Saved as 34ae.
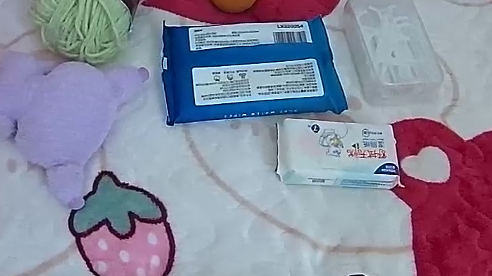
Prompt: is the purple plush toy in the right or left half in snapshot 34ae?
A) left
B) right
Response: A

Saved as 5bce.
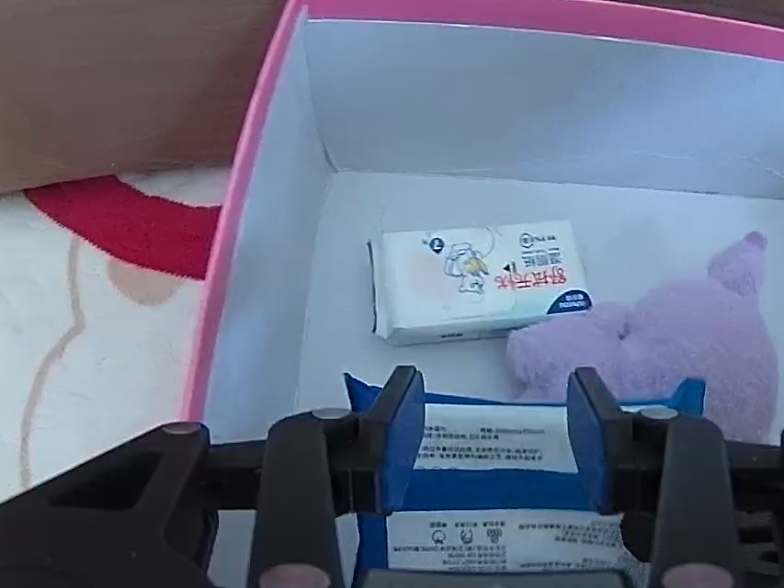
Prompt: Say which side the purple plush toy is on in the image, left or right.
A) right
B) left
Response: A

